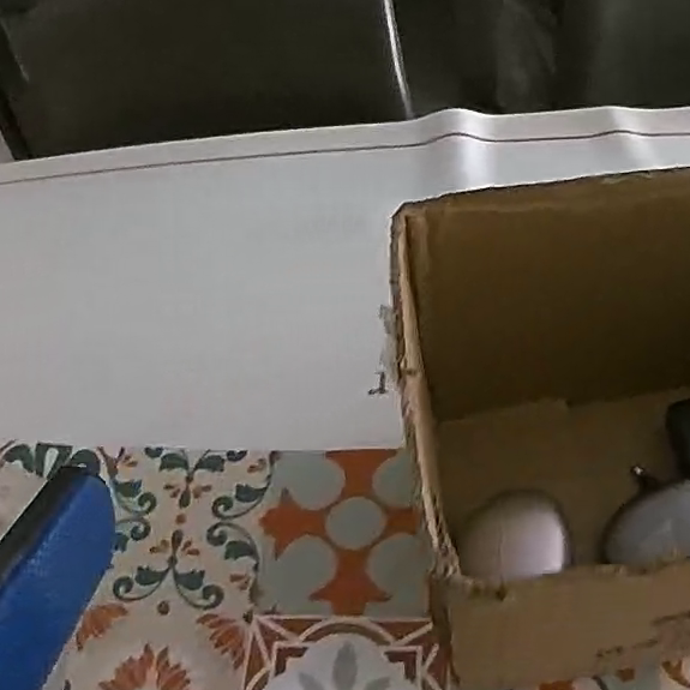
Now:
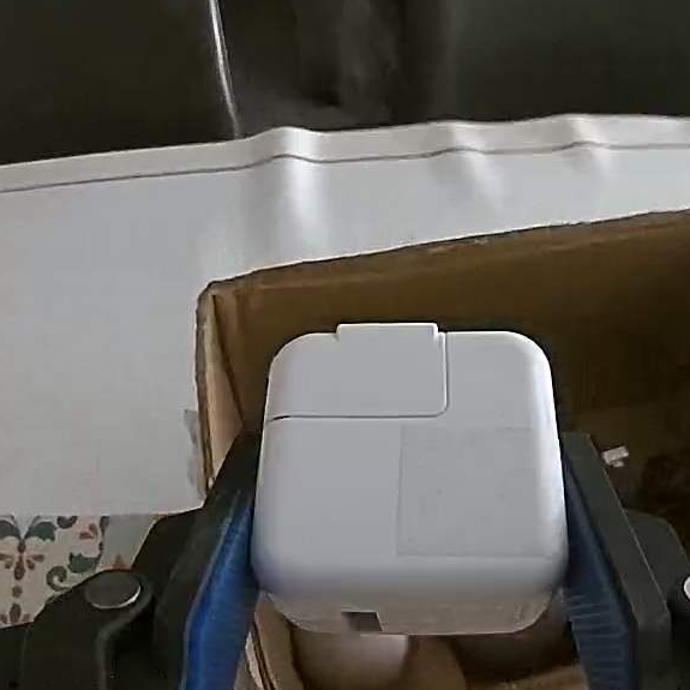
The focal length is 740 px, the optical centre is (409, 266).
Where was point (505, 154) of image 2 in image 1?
[664, 136]
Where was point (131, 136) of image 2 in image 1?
[305, 116]
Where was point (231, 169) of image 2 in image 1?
[403, 146]
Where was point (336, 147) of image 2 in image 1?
[504, 127]
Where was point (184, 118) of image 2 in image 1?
[354, 100]
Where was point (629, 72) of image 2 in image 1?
out of view
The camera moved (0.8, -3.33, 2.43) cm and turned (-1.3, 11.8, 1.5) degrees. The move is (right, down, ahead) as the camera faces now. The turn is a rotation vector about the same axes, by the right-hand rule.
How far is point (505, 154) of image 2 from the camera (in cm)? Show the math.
In image 1: (664, 136)
Lens distortion: too large to triangulate
Depth ~ 54.4 cm
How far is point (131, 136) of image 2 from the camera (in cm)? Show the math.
In image 1: (305, 116)
Lens distortion: too large to triangulate
Depth ~ 56.6 cm
